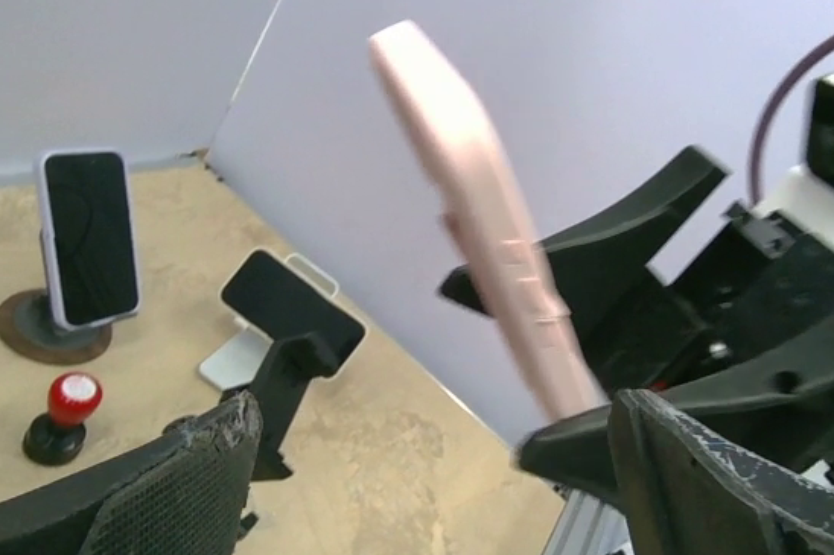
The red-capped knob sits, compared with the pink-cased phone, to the left in the photo.
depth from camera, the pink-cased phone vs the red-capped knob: closer
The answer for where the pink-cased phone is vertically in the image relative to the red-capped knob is up.
